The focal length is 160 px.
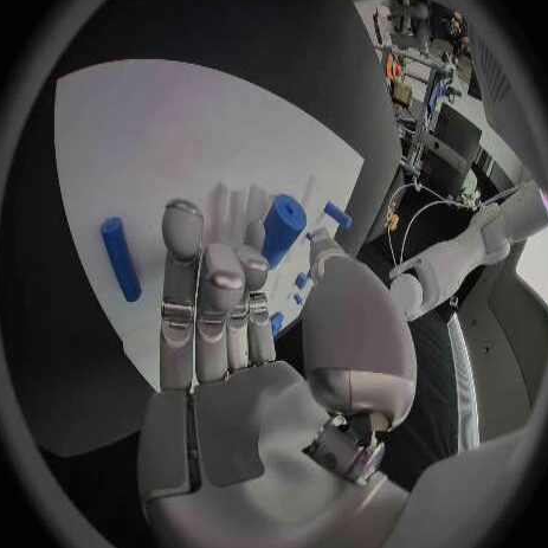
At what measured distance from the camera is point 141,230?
0.286 ft

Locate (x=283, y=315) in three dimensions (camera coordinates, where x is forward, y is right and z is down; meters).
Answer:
(0.348, 0.021, 0.074)

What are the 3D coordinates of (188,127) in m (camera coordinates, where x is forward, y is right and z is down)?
(0.076, -0.054, -0.075)

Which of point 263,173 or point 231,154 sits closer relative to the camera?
point 231,154

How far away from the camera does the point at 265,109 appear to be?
3.98 inches

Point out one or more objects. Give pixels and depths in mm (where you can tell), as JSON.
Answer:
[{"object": "chunky blue cylinder", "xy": [282, 229], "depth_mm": 136}, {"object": "thinner blue peg", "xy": [120, 258]}]

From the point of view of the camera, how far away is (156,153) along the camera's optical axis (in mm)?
71

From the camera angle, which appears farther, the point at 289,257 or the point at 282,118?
the point at 289,257

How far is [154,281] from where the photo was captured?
11.4 cm

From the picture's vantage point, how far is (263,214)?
16.0 centimetres

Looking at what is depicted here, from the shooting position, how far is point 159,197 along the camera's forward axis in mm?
86

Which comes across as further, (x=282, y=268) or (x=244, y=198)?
(x=282, y=268)

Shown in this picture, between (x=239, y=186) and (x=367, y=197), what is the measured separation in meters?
0.388

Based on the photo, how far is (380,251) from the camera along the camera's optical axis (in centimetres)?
242.3

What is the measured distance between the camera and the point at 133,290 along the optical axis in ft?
0.287

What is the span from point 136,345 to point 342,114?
331 millimetres

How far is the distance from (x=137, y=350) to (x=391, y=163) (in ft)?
2.247

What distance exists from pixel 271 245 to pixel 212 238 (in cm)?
5.5
